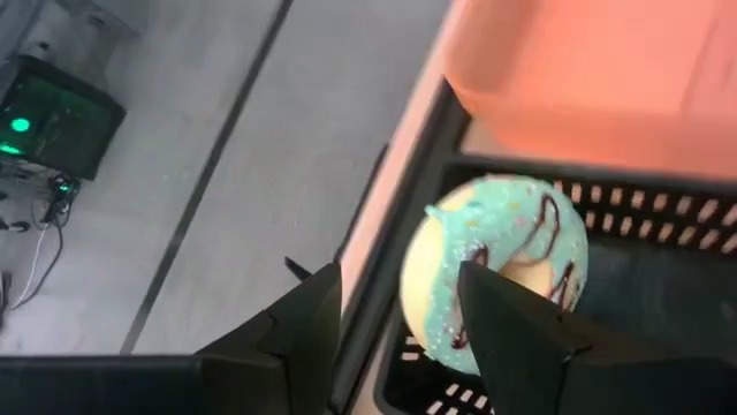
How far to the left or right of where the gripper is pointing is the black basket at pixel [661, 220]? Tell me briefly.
4.2 inches to the right or so.

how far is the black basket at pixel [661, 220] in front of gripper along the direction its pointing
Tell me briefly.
Looks like 1.7 inches.

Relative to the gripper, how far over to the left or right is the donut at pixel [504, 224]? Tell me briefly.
My estimate is 1.5 inches to the right.

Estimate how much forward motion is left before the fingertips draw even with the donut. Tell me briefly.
1.1 inches.

